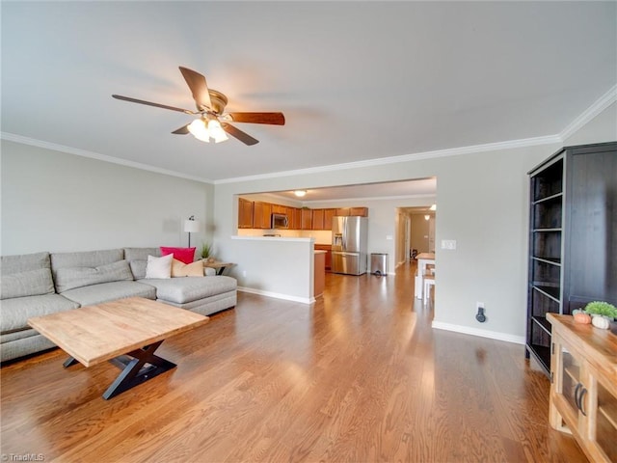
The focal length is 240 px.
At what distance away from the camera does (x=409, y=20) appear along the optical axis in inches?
48.2

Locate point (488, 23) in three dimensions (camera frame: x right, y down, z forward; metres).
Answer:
(0.92, -1.07, 1.24)

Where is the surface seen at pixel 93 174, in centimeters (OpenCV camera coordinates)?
(-324, -87, 363)

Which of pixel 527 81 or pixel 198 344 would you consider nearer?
pixel 527 81

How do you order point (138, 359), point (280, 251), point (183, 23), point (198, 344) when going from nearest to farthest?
point (183, 23) < point (138, 359) < point (198, 344) < point (280, 251)

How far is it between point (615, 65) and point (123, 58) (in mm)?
3128

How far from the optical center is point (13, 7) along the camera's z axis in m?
1.21

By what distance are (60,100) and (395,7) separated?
108 inches

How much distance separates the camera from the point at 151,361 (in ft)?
6.88

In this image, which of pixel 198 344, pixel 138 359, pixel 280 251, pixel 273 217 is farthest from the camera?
pixel 273 217

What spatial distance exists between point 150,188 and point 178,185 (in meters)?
0.53

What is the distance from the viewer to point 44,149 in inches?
126

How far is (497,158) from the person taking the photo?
287cm

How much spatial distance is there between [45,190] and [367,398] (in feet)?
15.0

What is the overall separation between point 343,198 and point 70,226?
6.19m

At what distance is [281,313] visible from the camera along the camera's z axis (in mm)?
3691

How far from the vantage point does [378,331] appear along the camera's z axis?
3.05 meters

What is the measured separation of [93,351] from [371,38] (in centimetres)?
249

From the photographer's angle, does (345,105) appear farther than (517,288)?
No

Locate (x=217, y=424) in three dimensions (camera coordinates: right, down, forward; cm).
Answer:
(-59, 125, 156)

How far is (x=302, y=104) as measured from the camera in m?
2.07

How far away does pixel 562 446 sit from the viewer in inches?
56.2

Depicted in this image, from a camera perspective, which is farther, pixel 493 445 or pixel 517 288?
pixel 517 288
